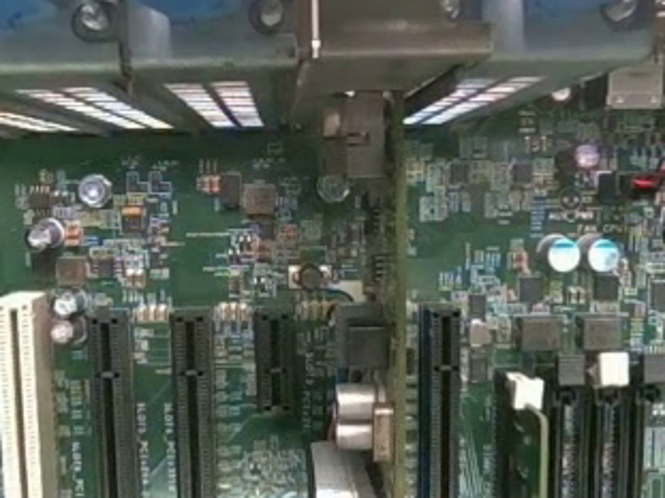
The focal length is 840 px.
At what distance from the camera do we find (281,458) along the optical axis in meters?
0.212

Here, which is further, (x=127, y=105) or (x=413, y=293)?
(x=413, y=293)

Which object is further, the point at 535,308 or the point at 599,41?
the point at 535,308

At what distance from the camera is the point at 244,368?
0.211 m

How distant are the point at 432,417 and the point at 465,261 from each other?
40 mm

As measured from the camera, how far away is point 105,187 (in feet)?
0.673

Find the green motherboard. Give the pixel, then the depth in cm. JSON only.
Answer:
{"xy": [264, 257], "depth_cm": 20.9}

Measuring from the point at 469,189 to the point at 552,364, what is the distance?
0.049 m

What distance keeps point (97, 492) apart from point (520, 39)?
160 mm

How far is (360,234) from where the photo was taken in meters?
0.210

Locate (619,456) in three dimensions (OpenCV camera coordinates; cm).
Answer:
(7.3, 5.3, 21.4)

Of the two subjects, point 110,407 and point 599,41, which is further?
point 110,407

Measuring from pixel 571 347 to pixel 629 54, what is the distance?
0.122 m

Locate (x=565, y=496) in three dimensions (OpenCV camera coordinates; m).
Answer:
(0.060, 0.064, 0.216)

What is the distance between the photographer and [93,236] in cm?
20.6

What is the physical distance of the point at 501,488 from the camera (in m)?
0.213

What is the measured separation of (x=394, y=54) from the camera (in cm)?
10.1

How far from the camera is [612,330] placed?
0.692 ft
